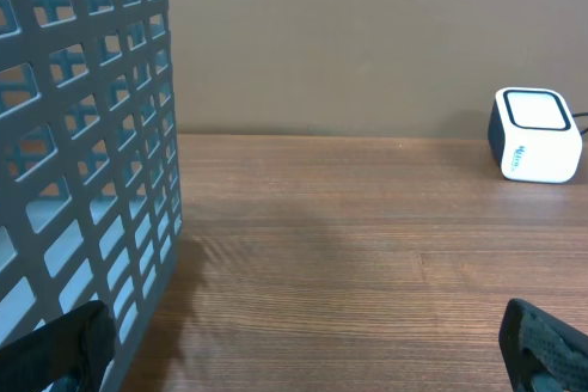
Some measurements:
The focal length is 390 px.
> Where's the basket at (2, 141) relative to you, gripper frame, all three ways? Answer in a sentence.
From the current fingertip position, the basket is reached by moving 3.9 inches left, 1.1 inches up and 1.9 inches forward.
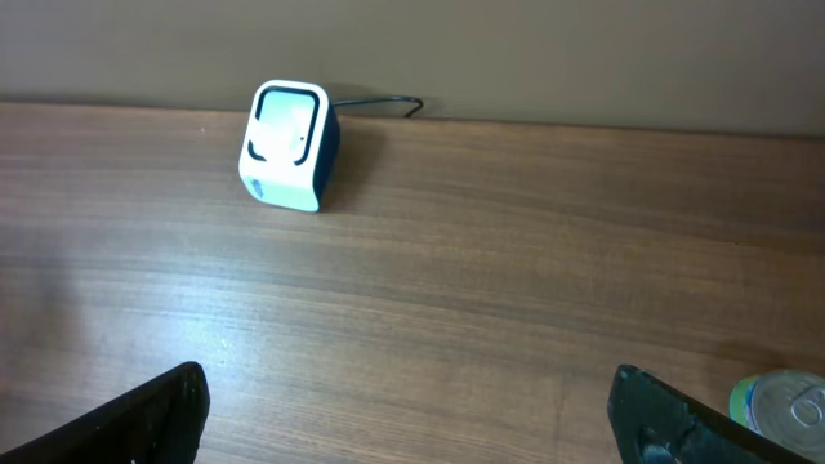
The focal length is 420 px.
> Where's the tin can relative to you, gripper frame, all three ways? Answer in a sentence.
From the current fingertip position, the tin can is reached by moving 11.7 inches right, 7.6 inches down and 7.0 inches forward.
